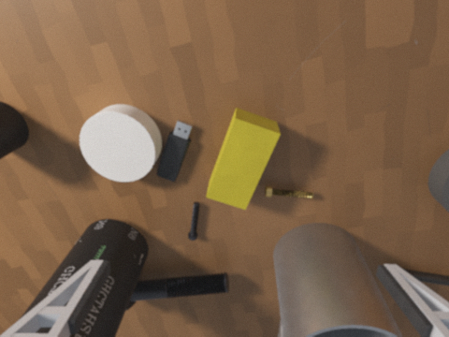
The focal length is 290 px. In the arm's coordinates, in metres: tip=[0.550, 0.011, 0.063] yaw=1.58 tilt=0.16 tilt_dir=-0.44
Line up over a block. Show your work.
Block: at (242, 158)
Going straight down, the gripper lands at: (244, 143)
Offset right in the picture ≈ 0.000 m
Offset up in the picture ≈ -0.012 m
Picture right, in the arm's axes = (cos(yaw), sin(yaw)) = (cos(1.58), sin(1.58)) = (-0.009, 1.000)
Picture up, in the arm's axes = (-sin(yaw), cos(yaw)) = (-1.000, -0.009)
Move = offset right × picture right + offset up × picture up = 0.000 × (-0.009, 1.000) + (-0.012) × (-1.000, -0.009) = (0.012, 0.000) m
Target = tip + move = (0.550, 0.011) + (0.012, 0.000) = (0.562, 0.011) m
Length of the move = √(0.012² + 0.000²) = 0.012 m
Already lined up (within 0.02 m)? 0.012 < 0.02, so yes
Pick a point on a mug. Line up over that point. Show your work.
Mug: at (327, 286)
Going straight down, the gripper lands at: (244, 143)
Offset right in the picture ≈ 0.065 m
Offset up in the picture ≈ -0.089 m
Picture right, in the arm's axes = (cos(yaw), sin(yaw)) = (cos(1.58), sin(1.58)) = (-0.009, 1.000)
Picture up, in the arm's axes = (-sin(yaw), cos(yaw)) = (-1.000, -0.009)
Move = offset right × picture right + offset up × picture up = 0.065 × (-0.009, 1.000) + (-0.089) × (-1.000, -0.009) = (0.088, 0.066) m
Target = tip + move = (0.550, 0.011) + (0.088, 0.066) = (0.638, 0.077) m
Length of the move = √(0.088² + 0.066²) = 0.110 m
Already lined up (within 0.02 m)? 0.110 ≥ 0.02, so no
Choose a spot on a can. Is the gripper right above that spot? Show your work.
Can: at (121, 281)
Going straight down, the gripper lands at: (244, 143)
Offset right in the picture ≈ -0.092 m
Offset up in the picture ≈ -0.110 m
Picture right, in the arm's axes = (cos(yaw), sin(yaw)) = (cos(1.58), sin(1.58)) = (-0.009, 1.000)
Picture up, in the arm's axes = (-sin(yaw), cos(yaw)) = (-1.000, -0.009)
Move = offset right × picture right + offset up × picture up = -0.092 × (-0.009, 1.000) + (-0.110) × (-1.000, -0.009) = (0.111, -0.091) m
Target = tip + move = (0.550, 0.011) + (0.111, -0.091) = (0.661, -0.080) m
Length of the move = √(0.111² + (-0.091)²) = 0.144 m
Lined up (within 0.02 m)? 0.144 ≥ 0.02, so no
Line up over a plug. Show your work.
Plug: at (175, 152)
Going straight down, the gripper lands at: (244, 143)
Offset right in the picture ≈ -0.054 m
Offset up in the picture ≈ -0.019 m
Picture right, in the arm's axes = (cos(yaw), sin(yaw)) = (cos(1.58), sin(1.58)) = (-0.009, 1.000)
Picture up, in the arm's axes = (-sin(yaw), cos(yaw)) = (-1.000, -0.009)
Move = offset right × picture right + offset up × picture up = -0.054 × (-0.009, 1.000) + (-0.019) × (-1.000, -0.009) = (0.019, -0.054) m
Target = tip + move = (0.550, 0.011) + (0.019, -0.054) = (0.569, -0.043) m
Length of the move = √(0.019² + (-0.054)²) = 0.057 m
Already lined up (within 0.02 m)? 0.057 ≥ 0.02, so no
